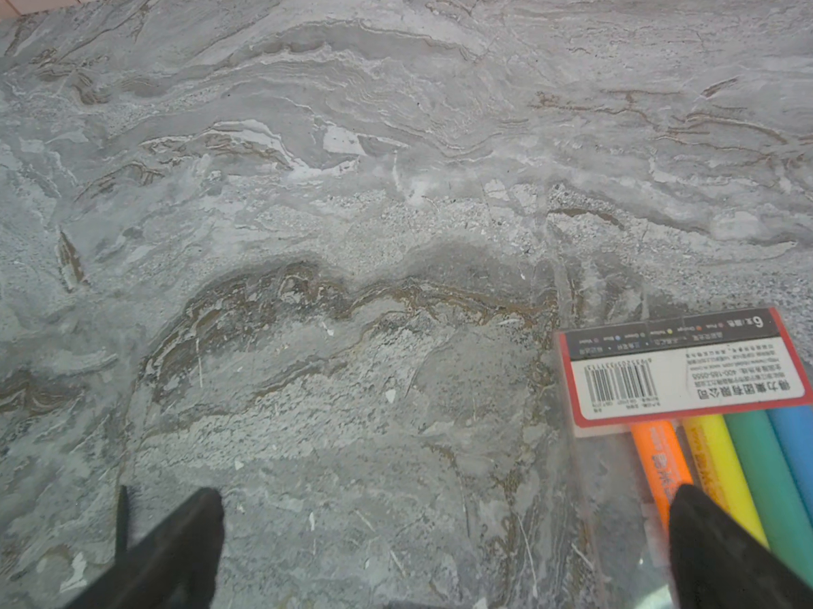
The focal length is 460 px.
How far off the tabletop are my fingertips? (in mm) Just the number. 109
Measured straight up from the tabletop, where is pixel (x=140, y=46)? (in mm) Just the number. 0
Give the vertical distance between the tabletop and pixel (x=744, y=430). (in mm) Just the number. 17
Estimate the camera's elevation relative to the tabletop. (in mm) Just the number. 215
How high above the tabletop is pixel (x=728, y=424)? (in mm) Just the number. 16
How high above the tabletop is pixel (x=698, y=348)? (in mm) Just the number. 17
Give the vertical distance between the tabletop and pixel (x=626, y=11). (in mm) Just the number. 0
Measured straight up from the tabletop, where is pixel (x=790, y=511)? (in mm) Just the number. 16
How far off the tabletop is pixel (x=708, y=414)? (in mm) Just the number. 17
